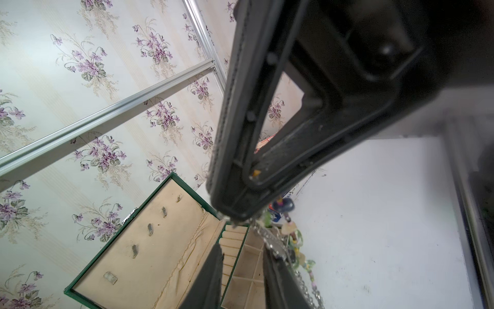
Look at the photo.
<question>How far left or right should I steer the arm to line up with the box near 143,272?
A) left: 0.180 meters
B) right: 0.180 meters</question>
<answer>A</answer>
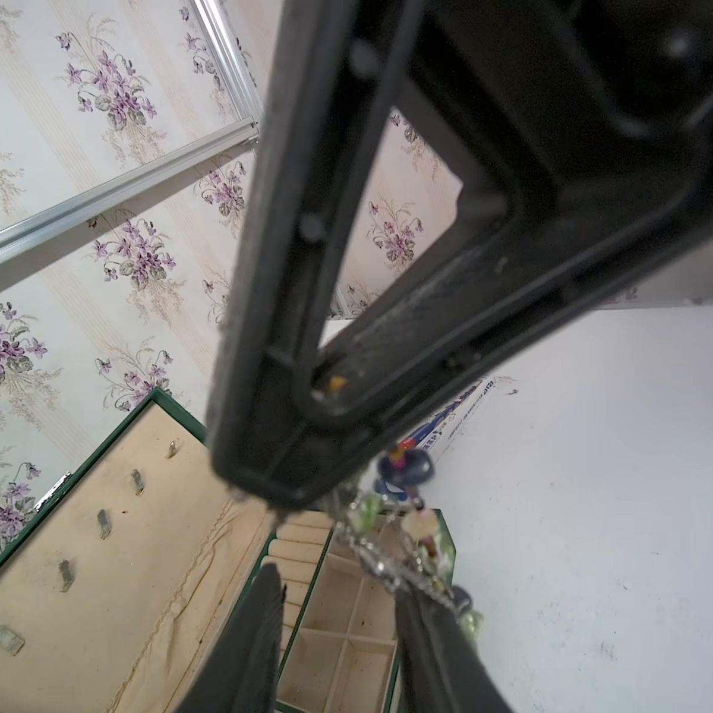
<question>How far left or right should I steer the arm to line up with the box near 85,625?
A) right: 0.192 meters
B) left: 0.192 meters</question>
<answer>B</answer>
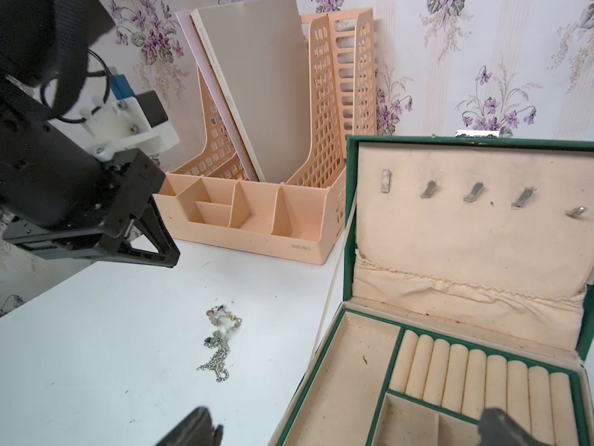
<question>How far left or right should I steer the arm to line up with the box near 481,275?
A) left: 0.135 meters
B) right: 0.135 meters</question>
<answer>B</answer>
